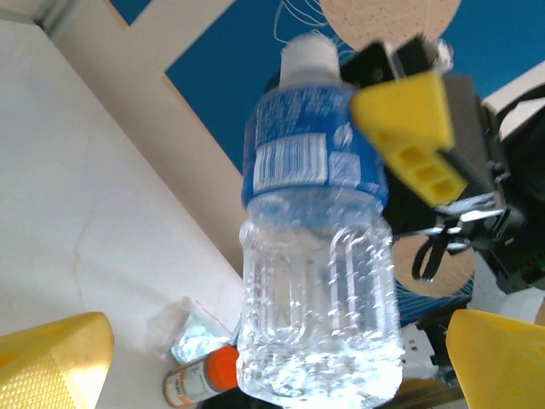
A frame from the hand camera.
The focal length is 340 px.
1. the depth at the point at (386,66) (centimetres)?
20.9 cm
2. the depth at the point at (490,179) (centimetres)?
13.7 cm
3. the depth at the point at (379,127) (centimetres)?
12.9 cm
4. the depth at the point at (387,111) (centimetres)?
13.0 cm
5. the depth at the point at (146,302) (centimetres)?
51.9 cm
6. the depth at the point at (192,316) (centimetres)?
57.1 cm
